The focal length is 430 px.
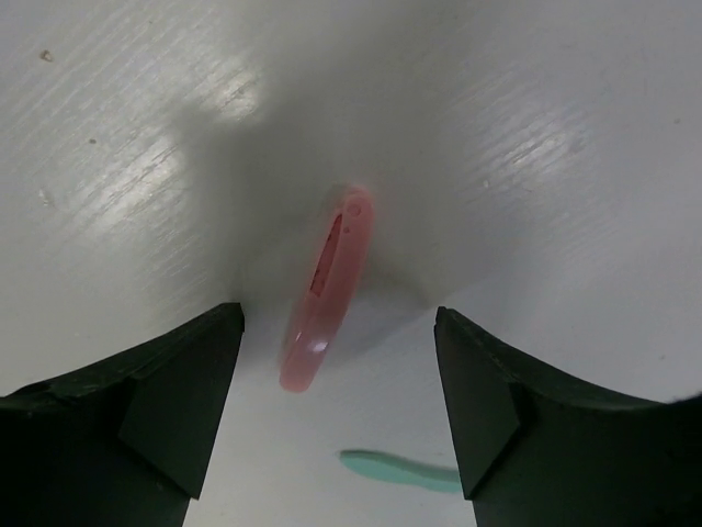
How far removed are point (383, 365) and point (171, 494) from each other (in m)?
0.089

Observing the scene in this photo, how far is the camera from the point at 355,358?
0.165 m

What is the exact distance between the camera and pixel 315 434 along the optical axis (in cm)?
18.0

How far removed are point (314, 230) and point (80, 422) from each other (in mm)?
88

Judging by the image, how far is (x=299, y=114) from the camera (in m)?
0.125

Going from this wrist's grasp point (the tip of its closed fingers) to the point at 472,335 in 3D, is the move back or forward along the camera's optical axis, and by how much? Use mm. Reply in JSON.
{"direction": "back", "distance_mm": 37}

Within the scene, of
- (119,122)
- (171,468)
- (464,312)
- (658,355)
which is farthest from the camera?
(658,355)

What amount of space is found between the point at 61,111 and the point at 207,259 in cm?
5.7

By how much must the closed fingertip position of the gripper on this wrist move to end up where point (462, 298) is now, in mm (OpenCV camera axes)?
(47, -5, 9)

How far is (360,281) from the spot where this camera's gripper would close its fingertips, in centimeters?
1.5

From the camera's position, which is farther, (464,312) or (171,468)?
(464,312)

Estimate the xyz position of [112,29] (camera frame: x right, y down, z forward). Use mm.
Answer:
(-62, -62, 111)

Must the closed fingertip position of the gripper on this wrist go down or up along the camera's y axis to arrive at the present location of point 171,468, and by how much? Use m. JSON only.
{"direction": "down", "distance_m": 0.030}

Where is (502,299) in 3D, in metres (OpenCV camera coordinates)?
(0.057, 0.012, 0.161)

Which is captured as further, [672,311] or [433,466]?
[433,466]

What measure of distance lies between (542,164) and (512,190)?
1.2 centimetres

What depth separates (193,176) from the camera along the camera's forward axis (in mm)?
129

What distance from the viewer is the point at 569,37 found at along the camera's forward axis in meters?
0.124

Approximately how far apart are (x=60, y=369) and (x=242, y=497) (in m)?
0.095

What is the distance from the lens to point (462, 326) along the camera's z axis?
120 mm

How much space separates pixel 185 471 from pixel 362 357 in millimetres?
75

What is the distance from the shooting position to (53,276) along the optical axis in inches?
5.41

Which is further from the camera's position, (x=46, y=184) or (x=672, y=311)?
(x=672, y=311)

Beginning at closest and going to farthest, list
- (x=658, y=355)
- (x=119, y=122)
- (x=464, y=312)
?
(x=119, y=122), (x=464, y=312), (x=658, y=355)

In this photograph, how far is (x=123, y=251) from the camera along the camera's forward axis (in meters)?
0.137

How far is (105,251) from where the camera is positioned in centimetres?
13.6

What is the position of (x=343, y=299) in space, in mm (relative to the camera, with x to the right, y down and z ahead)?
(-2, 11, 147)
